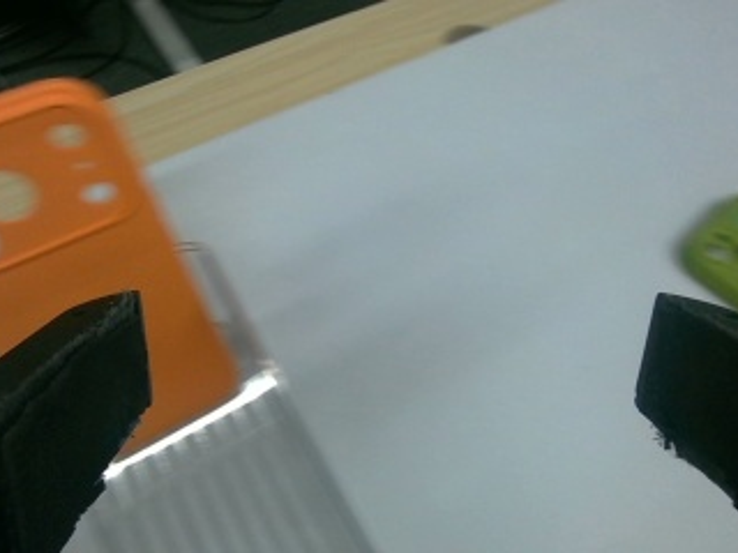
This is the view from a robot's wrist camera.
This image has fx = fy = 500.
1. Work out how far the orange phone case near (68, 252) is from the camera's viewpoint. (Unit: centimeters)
It's about 16.7 cm away.
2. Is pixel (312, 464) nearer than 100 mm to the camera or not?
no
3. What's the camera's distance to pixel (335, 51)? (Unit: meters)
About 0.414 m from the camera.
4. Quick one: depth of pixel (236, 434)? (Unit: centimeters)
Estimated at 24.2 cm.
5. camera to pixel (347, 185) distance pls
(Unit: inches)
Roughly 12.6 in.
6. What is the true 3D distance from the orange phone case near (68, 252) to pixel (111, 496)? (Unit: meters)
Roughly 0.124 m in a straight line.
